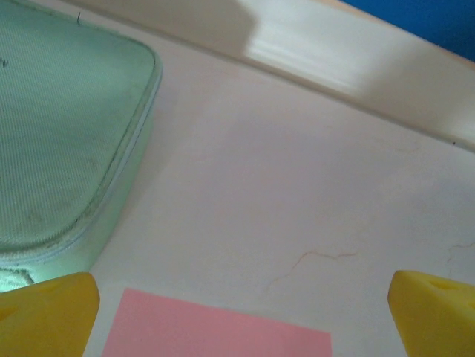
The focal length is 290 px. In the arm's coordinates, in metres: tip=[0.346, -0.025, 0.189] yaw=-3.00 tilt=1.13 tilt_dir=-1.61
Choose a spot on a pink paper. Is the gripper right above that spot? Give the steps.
Pink paper: at (154, 326)
Where the gripper would land: (163, 351)
Gap right in the picture ≈ -0.010 m
Gap up in the picture ≈ 0.017 m
Picture right, in the arm's axes = (cos(yaw), sin(yaw)) = (cos(-3.00), sin(-3.00)) = (-0.990, -0.141)
Picture up, in the arm's axes = (-sin(yaw), cos(yaw)) = (0.141, -0.990)
Move = gap right · picture right + gap up · picture up = -0.010 · (-0.990, -0.141) + 0.017 · (0.141, -0.990) = (0.012, -0.015) m
New position = tip + move = (0.346, -0.025) + (0.012, -0.015) = (0.358, -0.040) m
Length of the move = √(0.012² + (-0.015)²) = 0.019 m
Lined up (within 0.02 m)? 0.019 < 0.02, so yes
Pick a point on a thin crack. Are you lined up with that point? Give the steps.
Thin crack: at (314, 252)
Where the gripper would land: (163, 351)
Gap right in the picture ≈ 0.150 m
Gap up in the picture ≈ 0.100 m
Picture right, in the arm's axes = (cos(yaw), sin(yaw)) = (cos(-3.00), sin(-3.00)) = (-0.990, -0.141)
Picture up, in the arm's axes = (-sin(yaw), cos(yaw)) = (0.141, -0.990)
Move = gap right · picture right + gap up · picture up = 0.150 · (-0.990, -0.141) + 0.100 · (0.141, -0.990) = (-0.134, -0.120) m
New position = tip + move = (0.346, -0.025) + (-0.134, -0.120) = (0.212, -0.145) m
Length of the move = √((-0.134)² + (-0.120)²) = 0.180 m
Lined up (within 0.02 m)? 0.180 ≥ 0.02, so no
